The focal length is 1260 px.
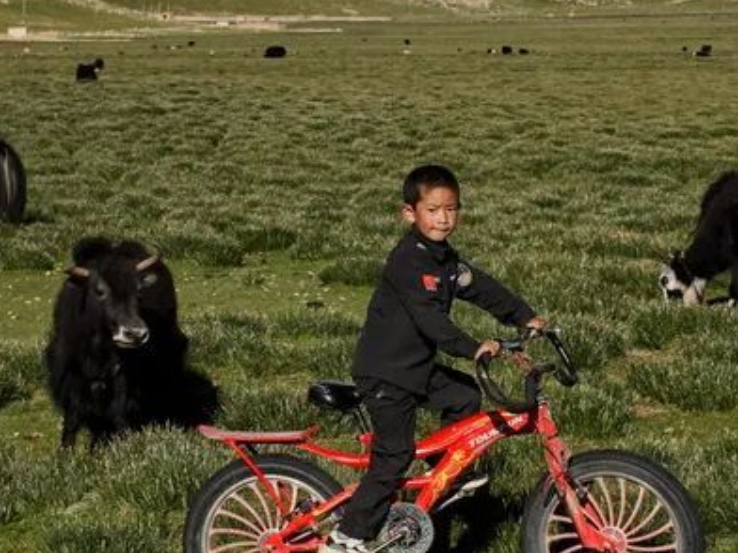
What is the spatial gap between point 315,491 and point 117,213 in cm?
1665

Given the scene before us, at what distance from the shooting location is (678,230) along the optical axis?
2066cm

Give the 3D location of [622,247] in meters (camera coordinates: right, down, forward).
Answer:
(3.85, -0.45, 19.04)

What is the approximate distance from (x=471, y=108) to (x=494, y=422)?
4246cm

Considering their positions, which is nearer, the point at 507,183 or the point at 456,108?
the point at 507,183

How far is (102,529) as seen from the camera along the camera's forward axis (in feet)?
26.5

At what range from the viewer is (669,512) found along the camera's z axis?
676 centimetres

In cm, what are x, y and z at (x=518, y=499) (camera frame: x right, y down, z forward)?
(101, 147, 855)

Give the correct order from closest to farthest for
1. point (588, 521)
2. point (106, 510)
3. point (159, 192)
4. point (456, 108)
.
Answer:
point (588, 521) → point (106, 510) → point (159, 192) → point (456, 108)

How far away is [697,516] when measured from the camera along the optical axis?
6675 mm

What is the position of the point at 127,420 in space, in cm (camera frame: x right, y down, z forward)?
(-196, 116, 1062)

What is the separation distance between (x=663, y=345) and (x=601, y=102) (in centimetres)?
3997

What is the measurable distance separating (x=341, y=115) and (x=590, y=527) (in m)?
39.4

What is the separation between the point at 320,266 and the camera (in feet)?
62.6

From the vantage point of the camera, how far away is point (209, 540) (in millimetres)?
7273

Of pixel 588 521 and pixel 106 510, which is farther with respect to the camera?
pixel 106 510

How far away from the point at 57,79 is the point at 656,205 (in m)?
49.3

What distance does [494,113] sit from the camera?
46151 mm

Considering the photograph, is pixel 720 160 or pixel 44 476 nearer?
pixel 44 476

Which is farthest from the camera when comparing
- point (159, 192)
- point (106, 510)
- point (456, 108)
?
point (456, 108)

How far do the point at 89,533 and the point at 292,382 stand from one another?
177 inches

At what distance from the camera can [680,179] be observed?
91.6 ft

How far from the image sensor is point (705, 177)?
2800cm
